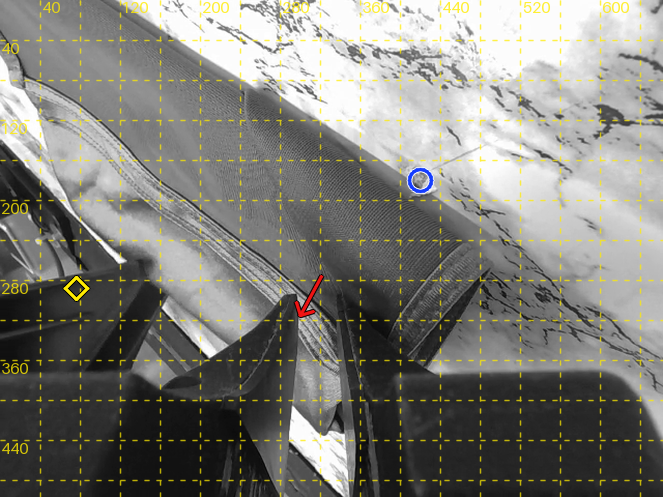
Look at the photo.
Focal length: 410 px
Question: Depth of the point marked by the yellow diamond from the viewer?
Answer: Around 22.4cm

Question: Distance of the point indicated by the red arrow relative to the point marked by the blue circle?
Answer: Around 8.0cm

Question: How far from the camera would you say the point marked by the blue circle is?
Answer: Around 10.3cm

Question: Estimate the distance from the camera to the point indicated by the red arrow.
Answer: Around 16.0cm

